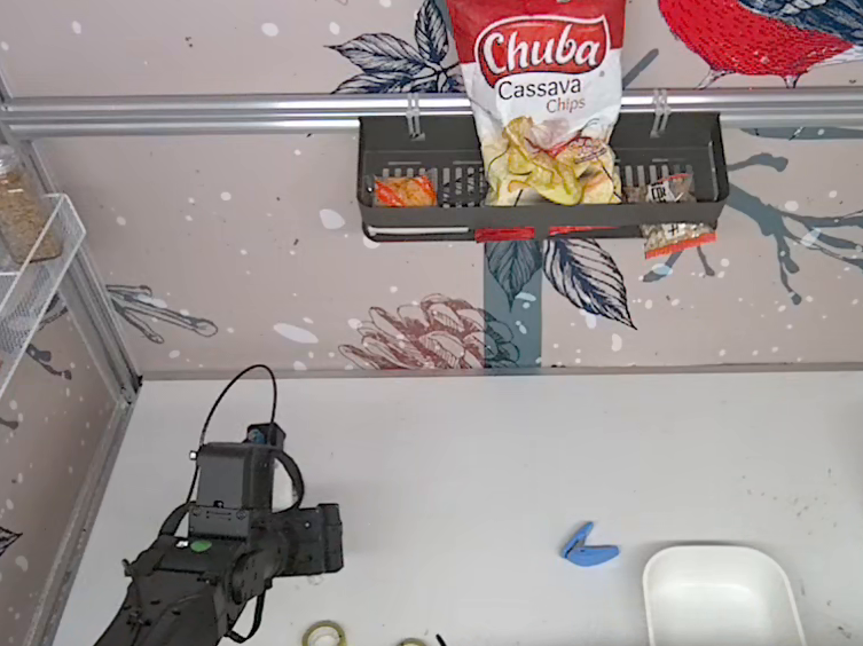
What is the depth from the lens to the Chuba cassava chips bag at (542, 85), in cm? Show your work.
Real size: about 16.3 cm
Edges: (462, 85), (622, 85)
Apparent size = 622 - 462 = 160 px
Focal length: about 830 px
Depth = focal length * real size / apparent size = 830 * 16.3 / 160 = 84.6 cm
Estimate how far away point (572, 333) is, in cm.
123.8
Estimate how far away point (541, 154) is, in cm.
86.8
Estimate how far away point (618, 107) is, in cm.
86.7
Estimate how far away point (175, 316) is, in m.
1.196
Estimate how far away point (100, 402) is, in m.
1.227
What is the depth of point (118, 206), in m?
1.070
